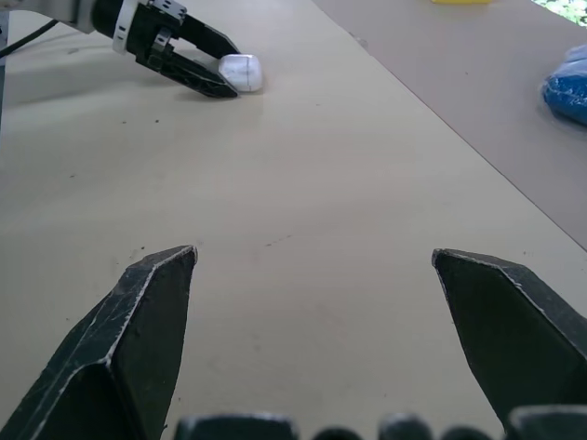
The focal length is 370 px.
<question>Compute the depth of point (x=290, y=256) in camera coordinates. Give it in cm. Just the number.</question>
<answer>23.9</answer>
<question>What is the direct line distance between point (x=544, y=292) and point (x=463, y=141) in cm? Just the number.</question>
<answer>30.9</answer>
<question>Which object lies further away from the lens, point (x=463, y=141) or point (x=283, y=229)?</question>
<answer>point (x=463, y=141)</answer>
<question>Camera distance of point (x=544, y=292) in cm? Just the number.</question>
<answer>6.6</answer>
